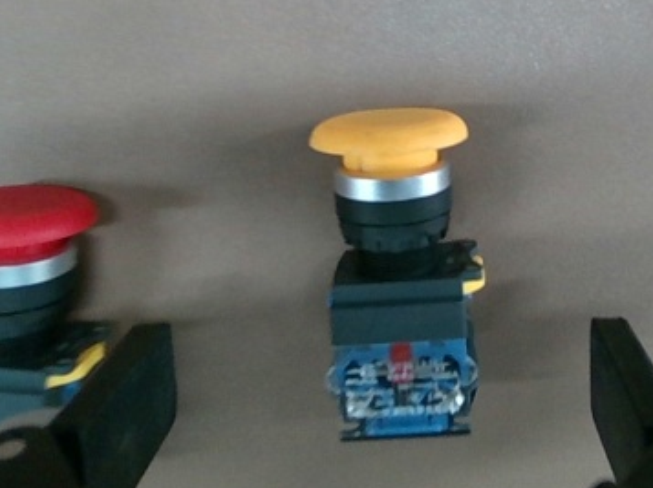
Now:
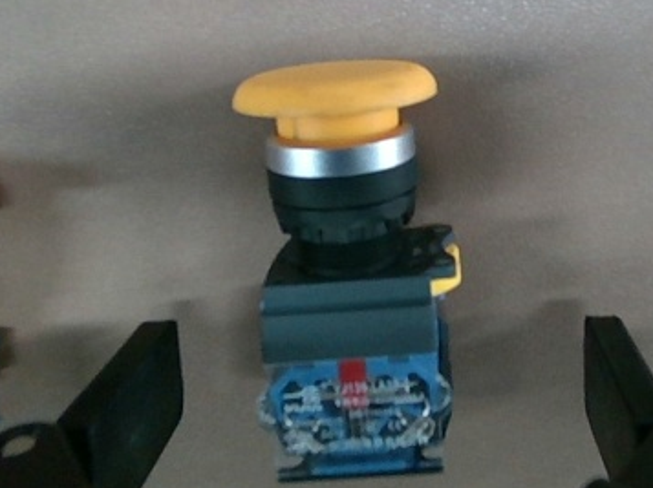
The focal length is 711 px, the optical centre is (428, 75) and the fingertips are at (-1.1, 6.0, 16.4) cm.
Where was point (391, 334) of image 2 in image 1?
[431, 324]
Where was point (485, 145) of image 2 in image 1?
[503, 176]
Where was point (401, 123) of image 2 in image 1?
[439, 160]
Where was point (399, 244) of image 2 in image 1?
[437, 253]
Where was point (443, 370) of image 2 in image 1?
[470, 353]
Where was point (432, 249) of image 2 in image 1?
[462, 258]
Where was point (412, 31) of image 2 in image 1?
[445, 85]
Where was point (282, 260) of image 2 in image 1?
[345, 264]
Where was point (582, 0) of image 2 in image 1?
[581, 61]
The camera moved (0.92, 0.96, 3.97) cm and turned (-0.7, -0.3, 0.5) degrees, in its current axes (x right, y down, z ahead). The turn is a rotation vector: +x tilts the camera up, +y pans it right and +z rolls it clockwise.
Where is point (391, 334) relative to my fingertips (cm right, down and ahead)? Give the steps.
Match in image 1: (431, 324)
Lens distortion: small
Corrected for the turn = (431, 324) rotated by (0.7, 0.3, -0.5) degrees = (437, 314)
Disparity in x = 437 - 391 = 46 px
Pixels from centre = 437 - 428 = 9 px
Depth = (focal length * move right - pixels from centre * move ahead) / disparity = (711 * 0.92 - 9 * 3.97) / 46 = (654.12 - 35.73) / 46 = 618.39 / 46 = 13.4 cm
Right of the camera = (x - centre x) * depth / focal length = (391 - 428) * 13.4 / 711 = -0.7 cm
Down from the camera = (y - centre y) * depth / focal length = (334 - 75) * 13.4 / 711 = 4.9 cm
Offset = (right, down, depth) - fingertips = (-0.7, 4.9, 13.4) - (-1.1, 6.0, 16.4) = (0.4, -1.1, -3.0) cm
Is that point where the fingertips would close? maybe
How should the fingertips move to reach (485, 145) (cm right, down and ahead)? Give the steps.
Match in image 1: (503, 176)
Lens distortion: small
Corrected for the turn = (503, 176) rotated by (0.7, 0.3, -0.5) degrees = (507, 167)
Disparity in x = 507 - 485 = 22 px
Pixels from centre = 507 - 428 = 79 px
Depth = (focal length * move right - pixels from centre * move ahead) / disparity = (711 * 0.92 - 79 * 3.97) / 22 = (654.12 - 313.63) / 22 = 340.49 / 22 = 15.5 cm
Right of the camera = (x - centre x) * depth / focal length = (485 - 428) * 15.5 / 711 = 1.2 cm
Down from the camera = (y - centre y) * depth / focal length = (145 - 75) * 15.5 / 711 = 1.5 cm
Offset = (right, down, depth) - fingertips = (1.2, 1.5, 15.5) - (-1.1, 6.0, 16.4) = (2.3, -4.5, -0.9) cm
Is that point where the fingertips would close? no
